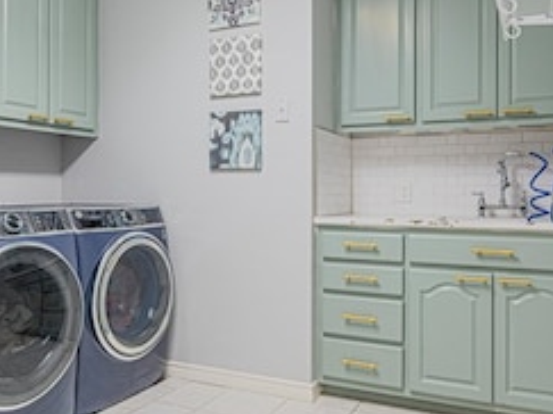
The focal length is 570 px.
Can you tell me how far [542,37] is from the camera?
2.76 m

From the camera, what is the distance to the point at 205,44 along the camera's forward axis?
3041 mm

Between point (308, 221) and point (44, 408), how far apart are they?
1.44 meters

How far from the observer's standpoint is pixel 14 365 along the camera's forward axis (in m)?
2.19

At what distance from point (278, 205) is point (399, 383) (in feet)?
3.34

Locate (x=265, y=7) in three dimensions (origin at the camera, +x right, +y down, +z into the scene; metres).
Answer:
(-0.07, -1.03, 2.90)

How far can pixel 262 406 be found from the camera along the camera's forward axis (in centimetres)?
278

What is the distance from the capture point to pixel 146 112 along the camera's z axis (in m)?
3.20

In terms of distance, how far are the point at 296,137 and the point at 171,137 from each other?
29.1 inches

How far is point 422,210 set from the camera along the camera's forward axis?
329cm

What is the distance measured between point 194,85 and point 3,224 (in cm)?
133

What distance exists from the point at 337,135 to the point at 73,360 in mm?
1791

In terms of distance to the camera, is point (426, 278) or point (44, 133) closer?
point (426, 278)

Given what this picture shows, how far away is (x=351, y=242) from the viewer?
2.81 m

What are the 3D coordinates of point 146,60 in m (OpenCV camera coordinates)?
(-0.75, -0.84, 3.18)

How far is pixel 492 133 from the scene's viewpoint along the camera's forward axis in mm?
3105

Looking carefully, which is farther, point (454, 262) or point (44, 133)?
point (44, 133)

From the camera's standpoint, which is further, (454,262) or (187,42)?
(187,42)

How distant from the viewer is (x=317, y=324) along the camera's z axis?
288 centimetres

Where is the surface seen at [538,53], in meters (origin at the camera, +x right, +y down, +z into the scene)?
(1.24, -0.74, 2.77)

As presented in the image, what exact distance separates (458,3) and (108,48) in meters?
1.95
